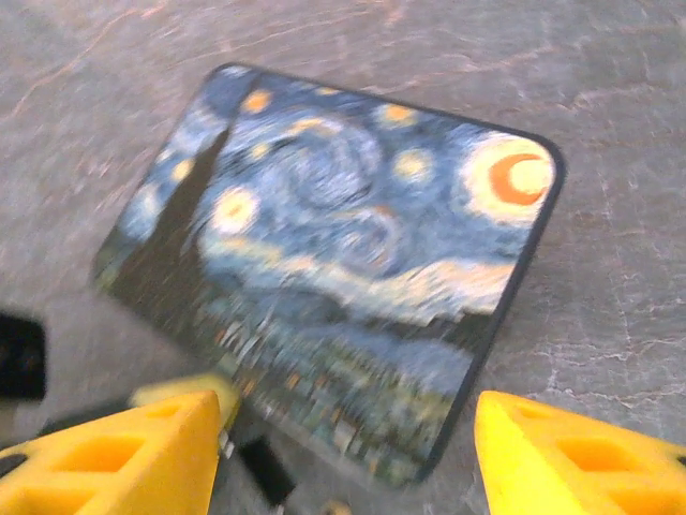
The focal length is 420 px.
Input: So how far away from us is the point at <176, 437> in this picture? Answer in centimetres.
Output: 7.2cm.
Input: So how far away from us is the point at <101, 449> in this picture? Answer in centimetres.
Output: 7.2cm.
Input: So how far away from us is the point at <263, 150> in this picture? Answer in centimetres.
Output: 18.3cm.
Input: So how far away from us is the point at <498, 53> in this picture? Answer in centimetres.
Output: 25.0cm.
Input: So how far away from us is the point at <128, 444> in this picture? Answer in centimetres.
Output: 7.1cm.
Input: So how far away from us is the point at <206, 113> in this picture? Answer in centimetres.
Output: 20.2cm.
